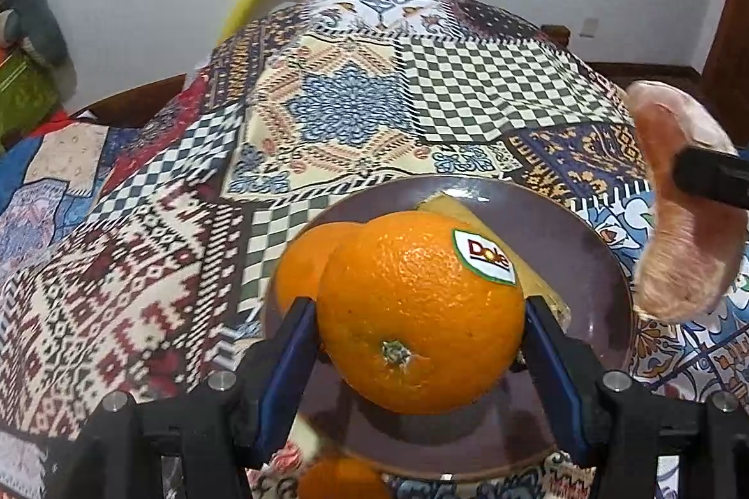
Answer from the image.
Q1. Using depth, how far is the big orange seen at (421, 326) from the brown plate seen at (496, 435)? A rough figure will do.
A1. approx. 10 cm

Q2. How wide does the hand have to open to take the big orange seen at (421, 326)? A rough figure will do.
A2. approx. 6 cm

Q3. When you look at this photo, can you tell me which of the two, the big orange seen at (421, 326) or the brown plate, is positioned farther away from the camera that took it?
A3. the brown plate

